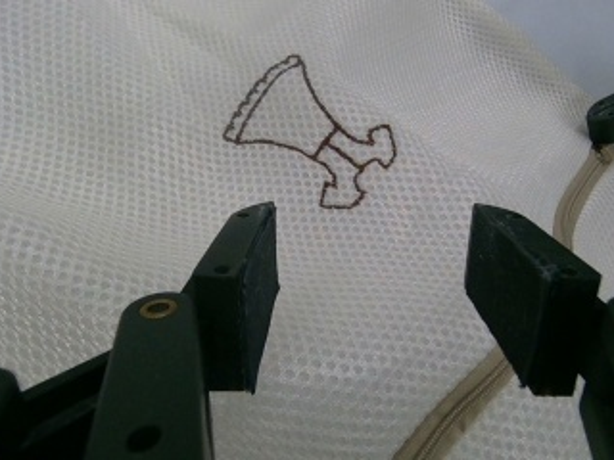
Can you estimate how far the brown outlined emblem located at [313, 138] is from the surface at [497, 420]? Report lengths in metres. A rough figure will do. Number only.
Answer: 0.14
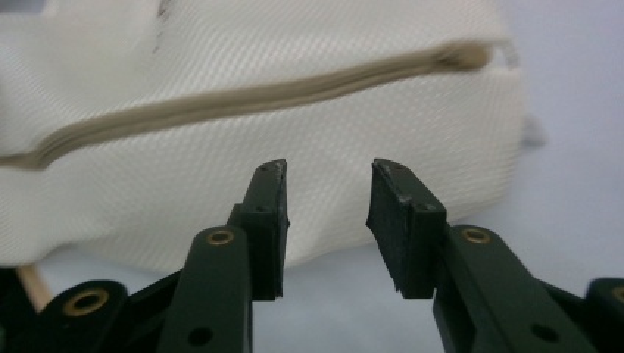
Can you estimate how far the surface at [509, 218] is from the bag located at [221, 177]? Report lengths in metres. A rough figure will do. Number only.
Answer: 0.15
